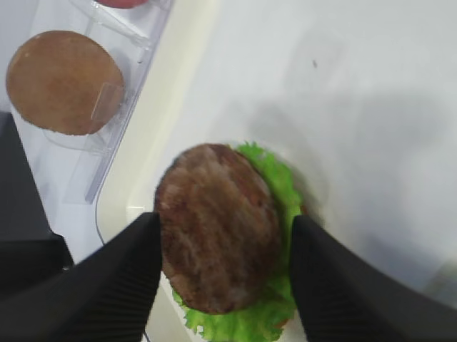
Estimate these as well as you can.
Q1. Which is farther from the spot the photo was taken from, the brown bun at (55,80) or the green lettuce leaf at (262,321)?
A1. the brown bun

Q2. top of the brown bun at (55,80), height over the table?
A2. about 0.092 m

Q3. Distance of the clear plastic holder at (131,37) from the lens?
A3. about 0.340 m

